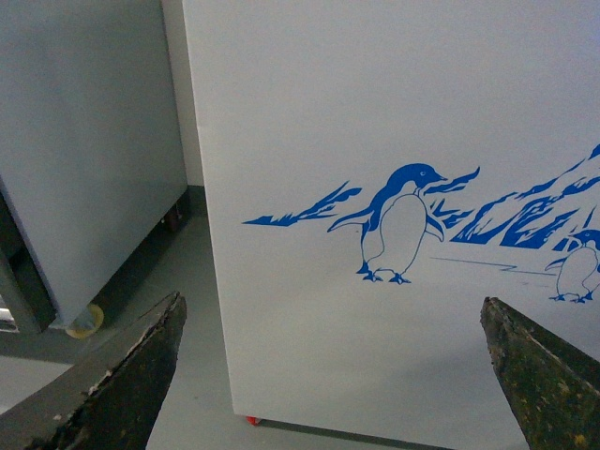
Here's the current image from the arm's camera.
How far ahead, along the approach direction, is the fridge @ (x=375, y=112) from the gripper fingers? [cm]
22.6 centimetres or so.

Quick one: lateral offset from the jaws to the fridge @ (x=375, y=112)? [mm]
It's 52 millimetres right.

